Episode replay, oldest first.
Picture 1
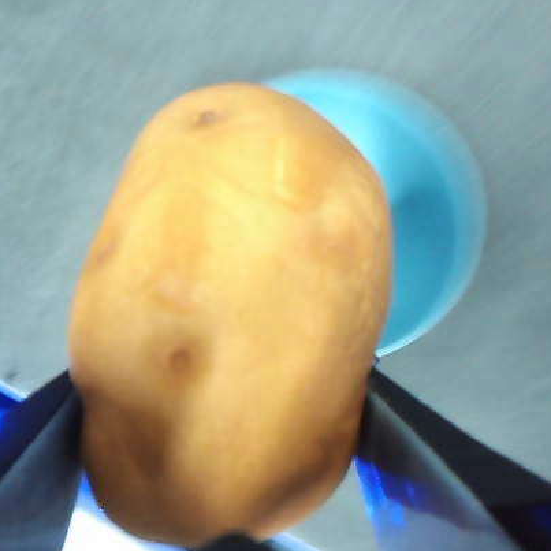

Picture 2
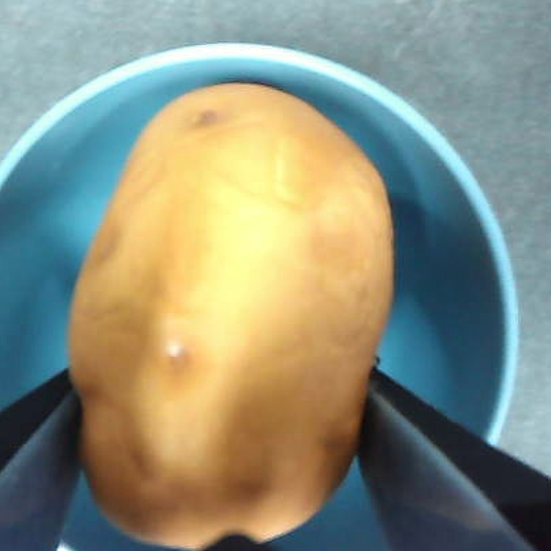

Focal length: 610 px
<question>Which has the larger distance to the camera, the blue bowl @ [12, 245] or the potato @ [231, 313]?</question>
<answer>Of the blue bowl @ [12, 245] and the potato @ [231, 313], the more remote from the camera is the blue bowl.</answer>
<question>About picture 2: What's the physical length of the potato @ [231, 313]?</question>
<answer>Taking its longest dimension, the potato @ [231, 313] measures about 80 millimeters.</answer>
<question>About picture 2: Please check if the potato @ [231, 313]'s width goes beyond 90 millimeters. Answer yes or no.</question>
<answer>No.</answer>
